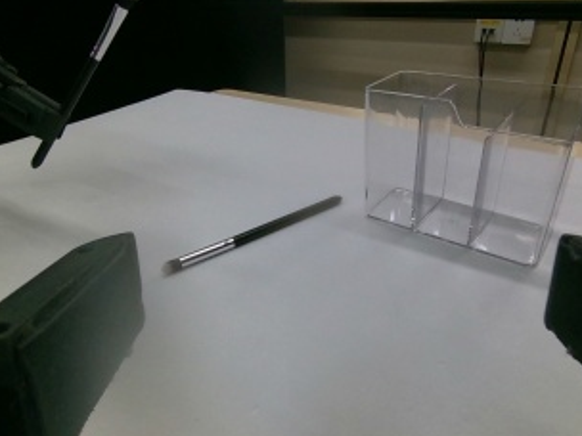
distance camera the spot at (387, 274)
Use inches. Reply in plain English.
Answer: It's 10.5 inches away.
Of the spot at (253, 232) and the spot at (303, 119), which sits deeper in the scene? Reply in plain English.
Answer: The spot at (303, 119) sits farther back.
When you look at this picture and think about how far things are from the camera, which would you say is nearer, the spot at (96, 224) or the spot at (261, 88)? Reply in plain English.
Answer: The spot at (96, 224) is nearer the lens.
